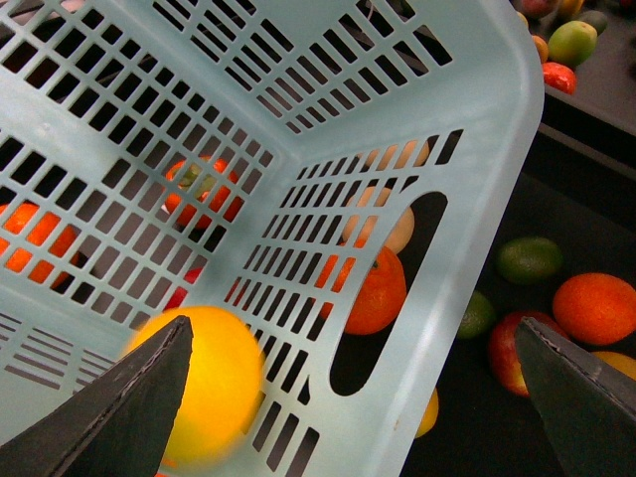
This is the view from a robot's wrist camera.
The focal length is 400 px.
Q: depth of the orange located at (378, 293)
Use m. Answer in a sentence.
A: From the lens, the orange located at (378, 293) is about 0.384 m away.
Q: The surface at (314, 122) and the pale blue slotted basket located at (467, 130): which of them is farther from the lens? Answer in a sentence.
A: Out of the surface at (314, 122) and the pale blue slotted basket located at (467, 130), the one further from the camera is the surface at (314, 122).
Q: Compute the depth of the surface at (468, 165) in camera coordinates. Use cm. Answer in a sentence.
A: The surface at (468, 165) has a depth from the camera of 19.6 cm.
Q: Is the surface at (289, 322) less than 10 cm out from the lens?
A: no
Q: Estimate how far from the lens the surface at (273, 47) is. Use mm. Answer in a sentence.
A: From the viewpoint of this photo, the surface at (273, 47) is 286 mm away.
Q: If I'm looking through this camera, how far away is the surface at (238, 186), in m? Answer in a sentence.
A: The surface at (238, 186) sits 0.343 m from the camera.
